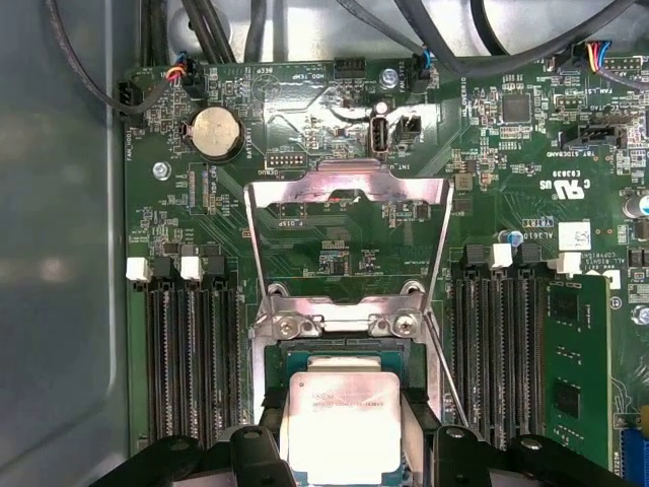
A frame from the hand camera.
the cpu cover at column 351, row 217 depth - 16 cm
the surface at column 368, row 285 depth - 16 cm
the surface at column 444, row 150 depth - 16 cm
the surface at column 130, row 375 depth - 16 cm
the surface at column 438, row 377 depth - 16 cm
the surface at column 231, row 207 depth - 17 cm
depth to the surface at column 278, row 281 - 16 cm
the surface at column 536, row 211 depth estimate - 16 cm
